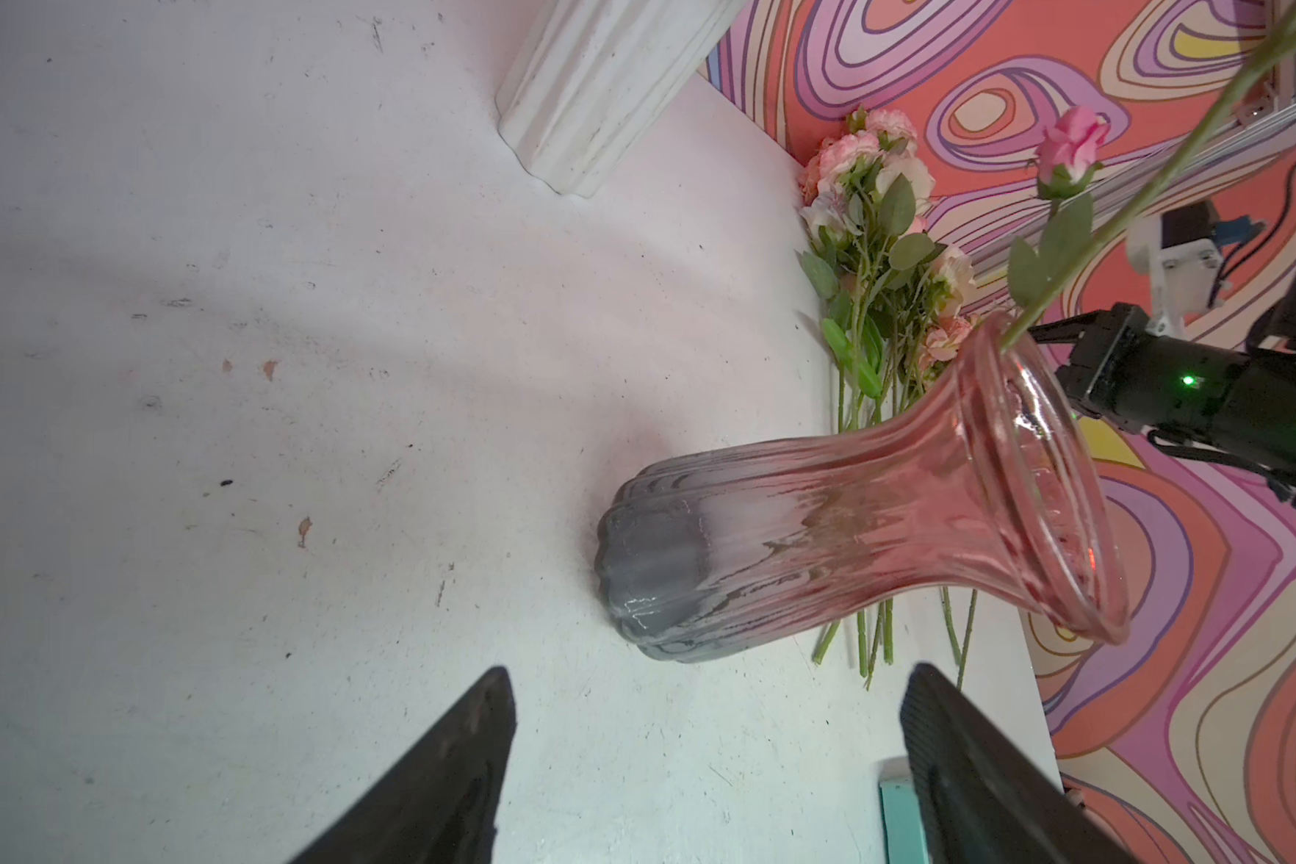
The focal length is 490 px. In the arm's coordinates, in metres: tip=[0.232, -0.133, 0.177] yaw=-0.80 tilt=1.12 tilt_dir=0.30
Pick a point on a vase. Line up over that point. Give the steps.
Vase: pixel (751, 541)
Going straight down, the gripper lands at: (426, 691)
Error right in the image ≈ 0.078 m
Error up in the image ≈ 0.051 m
Image right, in the arm's axes = (cos(yaw), sin(yaw)) = (cos(-0.80), sin(-0.80)) = (0.697, -0.717)
Image up, in the arm's axes = (-sin(yaw), cos(yaw)) = (0.717, 0.697)
Move = error right × image right + error up × image up = 0.078 × (0.697, -0.717) + 0.051 × (0.717, 0.697) = (0.091, -0.020) m
Target = tip + move = (0.232, -0.133) + (0.091, -0.020) = (0.323, -0.153) m
Distance to move = √(0.091² + (-0.020)²) = 0.093 m
Lined up already (within 0.02 m)? 0.093 ≥ 0.02, so no
